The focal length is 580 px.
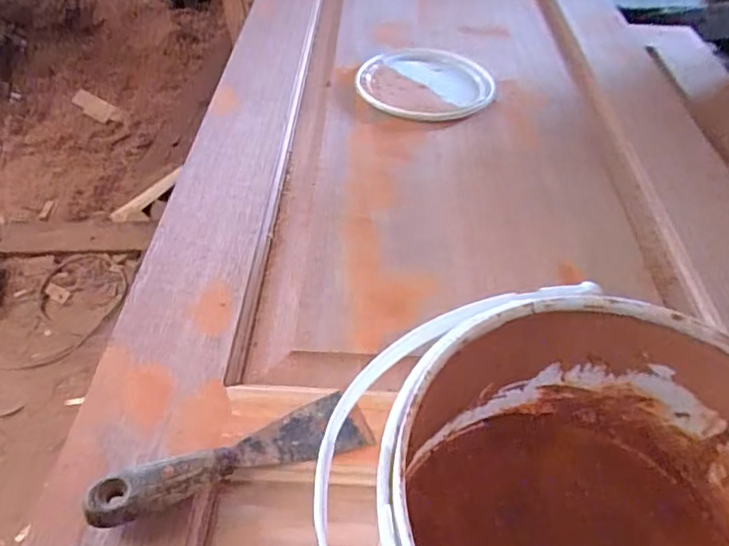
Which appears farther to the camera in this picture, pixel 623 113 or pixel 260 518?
pixel 623 113

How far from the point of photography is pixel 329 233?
1.912 feet

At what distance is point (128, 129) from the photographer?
7.448 ft

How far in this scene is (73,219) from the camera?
2.074 metres

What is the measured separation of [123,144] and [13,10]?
0.817 m

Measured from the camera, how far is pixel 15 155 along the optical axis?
2210 mm

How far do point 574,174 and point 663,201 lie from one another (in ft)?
0.339

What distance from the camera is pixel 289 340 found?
48.5 cm

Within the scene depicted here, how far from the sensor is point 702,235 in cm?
60.4

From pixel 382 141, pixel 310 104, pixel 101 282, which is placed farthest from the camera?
pixel 101 282

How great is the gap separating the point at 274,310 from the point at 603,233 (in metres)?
0.321

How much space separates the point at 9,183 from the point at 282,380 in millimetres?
2151

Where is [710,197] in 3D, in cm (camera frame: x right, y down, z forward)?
(38.3, -8.4, 64.5)

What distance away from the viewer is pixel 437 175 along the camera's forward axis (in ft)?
2.117

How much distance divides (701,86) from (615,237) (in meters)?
0.774

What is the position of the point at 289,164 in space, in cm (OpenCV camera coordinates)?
(-8.5, -12.2, 65.5)

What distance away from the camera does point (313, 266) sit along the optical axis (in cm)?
55.0

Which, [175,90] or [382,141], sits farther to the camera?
[175,90]

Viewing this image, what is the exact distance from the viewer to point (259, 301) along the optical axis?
513 mm

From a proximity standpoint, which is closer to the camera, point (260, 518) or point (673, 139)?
point (260, 518)

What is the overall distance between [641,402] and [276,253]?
355mm

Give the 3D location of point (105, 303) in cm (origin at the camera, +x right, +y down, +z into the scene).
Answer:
(-80.3, 9.5, 179.6)

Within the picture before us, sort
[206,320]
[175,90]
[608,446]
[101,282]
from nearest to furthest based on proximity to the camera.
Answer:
[608,446], [206,320], [101,282], [175,90]
